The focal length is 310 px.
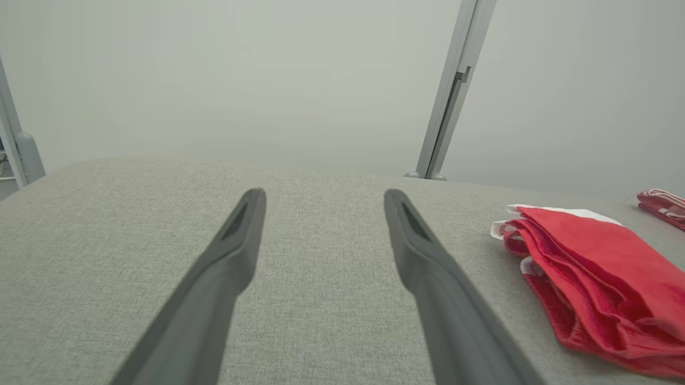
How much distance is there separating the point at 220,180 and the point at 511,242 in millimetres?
344

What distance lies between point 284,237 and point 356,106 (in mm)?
480

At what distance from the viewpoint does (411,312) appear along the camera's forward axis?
0.815 ft

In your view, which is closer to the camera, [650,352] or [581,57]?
[650,352]

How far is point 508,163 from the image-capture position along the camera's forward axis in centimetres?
79.7

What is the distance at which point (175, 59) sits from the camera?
25.72 inches

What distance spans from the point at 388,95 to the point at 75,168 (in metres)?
0.587

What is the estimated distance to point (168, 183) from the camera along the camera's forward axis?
38.0 cm

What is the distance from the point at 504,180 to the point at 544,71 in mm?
279

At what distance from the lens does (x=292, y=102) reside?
0.704 meters

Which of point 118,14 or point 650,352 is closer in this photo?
point 650,352

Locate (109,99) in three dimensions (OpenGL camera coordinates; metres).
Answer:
(-0.549, 0.221, -0.694)

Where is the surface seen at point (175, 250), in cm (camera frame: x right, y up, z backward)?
(-15.1, -5.2, -27.8)

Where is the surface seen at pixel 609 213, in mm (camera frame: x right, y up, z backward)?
(389, -31, -454)

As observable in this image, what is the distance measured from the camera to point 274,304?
240mm

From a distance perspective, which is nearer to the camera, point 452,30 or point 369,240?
point 369,240

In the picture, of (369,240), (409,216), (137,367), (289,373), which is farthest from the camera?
(369,240)

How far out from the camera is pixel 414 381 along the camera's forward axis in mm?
206

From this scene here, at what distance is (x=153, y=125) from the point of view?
0.728m

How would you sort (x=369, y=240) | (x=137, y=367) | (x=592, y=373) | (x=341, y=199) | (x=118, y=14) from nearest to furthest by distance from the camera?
1. (x=137, y=367)
2. (x=592, y=373)
3. (x=369, y=240)
4. (x=341, y=199)
5. (x=118, y=14)

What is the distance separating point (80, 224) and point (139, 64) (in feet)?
1.698

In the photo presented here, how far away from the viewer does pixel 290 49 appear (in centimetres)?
64.6

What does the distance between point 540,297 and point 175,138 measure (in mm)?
785
